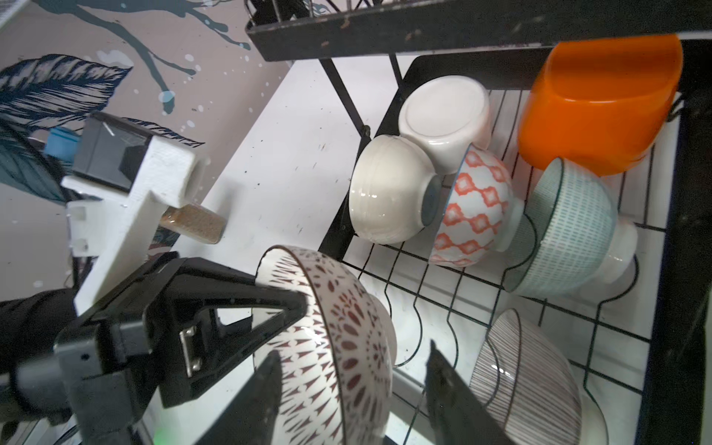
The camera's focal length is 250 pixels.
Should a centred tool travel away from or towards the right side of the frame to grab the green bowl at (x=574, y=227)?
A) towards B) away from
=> A
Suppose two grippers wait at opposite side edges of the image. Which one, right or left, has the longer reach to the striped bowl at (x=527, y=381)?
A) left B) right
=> A
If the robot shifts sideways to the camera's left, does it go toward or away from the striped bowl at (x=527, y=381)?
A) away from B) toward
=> A
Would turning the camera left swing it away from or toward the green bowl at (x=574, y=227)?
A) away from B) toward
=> A
